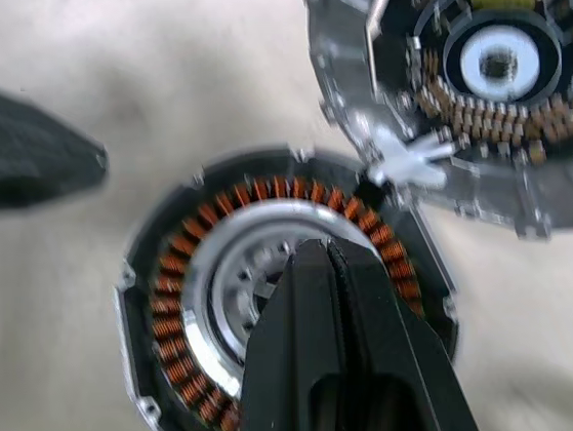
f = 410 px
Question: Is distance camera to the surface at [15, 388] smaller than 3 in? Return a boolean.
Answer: False

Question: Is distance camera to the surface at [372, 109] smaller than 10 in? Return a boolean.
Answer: True

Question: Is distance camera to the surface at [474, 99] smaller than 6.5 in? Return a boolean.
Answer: True

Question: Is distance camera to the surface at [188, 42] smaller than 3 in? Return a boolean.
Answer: False

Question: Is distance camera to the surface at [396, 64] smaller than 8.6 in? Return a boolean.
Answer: True

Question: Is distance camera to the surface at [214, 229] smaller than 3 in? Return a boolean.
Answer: False

